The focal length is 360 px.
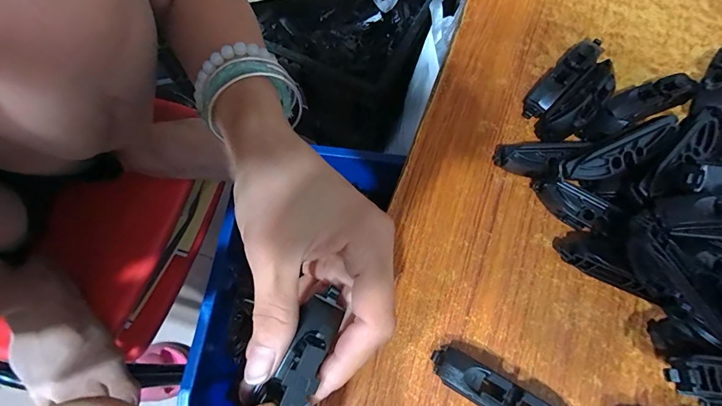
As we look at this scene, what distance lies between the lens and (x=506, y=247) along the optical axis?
8.75 inches

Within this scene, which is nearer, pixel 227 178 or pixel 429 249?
pixel 429 249

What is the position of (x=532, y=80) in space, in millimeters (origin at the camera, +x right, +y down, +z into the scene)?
(125, -90, 266)

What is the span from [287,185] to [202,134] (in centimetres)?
34.0

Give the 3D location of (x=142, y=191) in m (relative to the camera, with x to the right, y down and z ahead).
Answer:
(-0.264, -0.014, 0.441)

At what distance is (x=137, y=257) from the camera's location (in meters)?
0.417

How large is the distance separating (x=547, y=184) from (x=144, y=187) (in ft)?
1.435

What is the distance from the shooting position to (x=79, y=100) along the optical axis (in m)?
0.195

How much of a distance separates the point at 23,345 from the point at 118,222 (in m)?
0.141

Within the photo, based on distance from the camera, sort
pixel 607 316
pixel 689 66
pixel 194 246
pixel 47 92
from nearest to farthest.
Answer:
pixel 47 92 < pixel 607 316 < pixel 689 66 < pixel 194 246

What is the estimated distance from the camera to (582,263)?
208 millimetres

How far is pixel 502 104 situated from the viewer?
0.852 ft

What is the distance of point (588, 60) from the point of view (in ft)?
0.834

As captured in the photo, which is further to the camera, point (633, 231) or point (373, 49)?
point (373, 49)

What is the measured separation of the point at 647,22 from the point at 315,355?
0.347m

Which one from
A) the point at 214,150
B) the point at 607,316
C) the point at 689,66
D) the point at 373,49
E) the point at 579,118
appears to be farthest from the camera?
the point at 373,49

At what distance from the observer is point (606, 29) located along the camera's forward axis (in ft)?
0.934

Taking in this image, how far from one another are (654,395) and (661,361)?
1.9 centimetres

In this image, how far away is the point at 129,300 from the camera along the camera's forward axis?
400 mm

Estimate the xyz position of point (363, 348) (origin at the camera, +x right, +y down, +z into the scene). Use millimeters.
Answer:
(1, 56, 141)

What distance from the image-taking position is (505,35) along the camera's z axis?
28.1 cm

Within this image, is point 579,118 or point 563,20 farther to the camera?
point 563,20

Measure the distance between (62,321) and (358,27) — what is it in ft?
2.164
